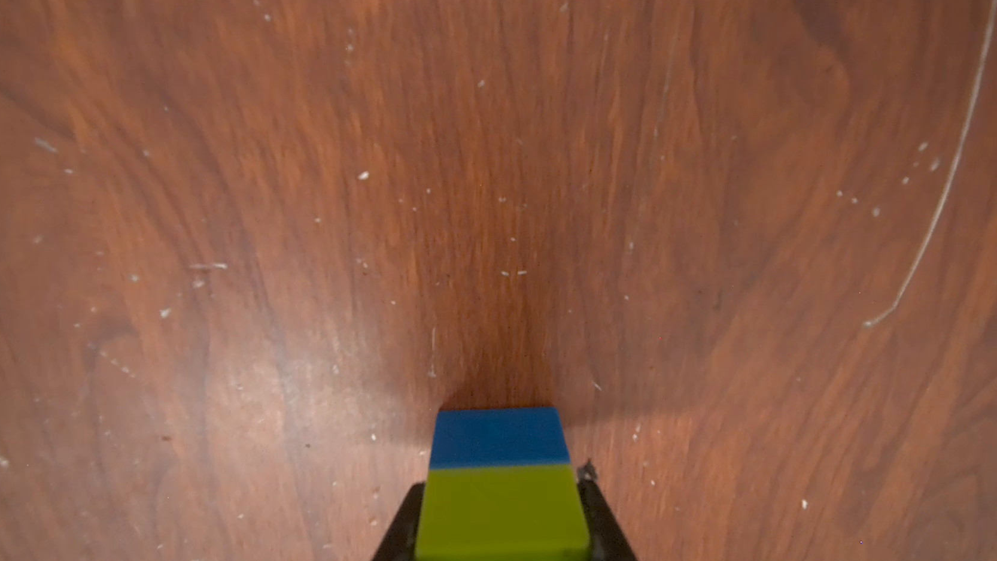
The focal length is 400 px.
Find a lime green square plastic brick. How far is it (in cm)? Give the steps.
Position in the image: (501, 533)
Endpoints: (415, 554), (587, 554)
Span in the image = 587 - 415 = 172 px
Real span ~ 3.0 cm
Depth = focal length * real span / span in the image = 400 * 3.0 / 172 = 7.0 cm
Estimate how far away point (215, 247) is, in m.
0.088
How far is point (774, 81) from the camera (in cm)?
8.8
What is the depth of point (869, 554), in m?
0.136
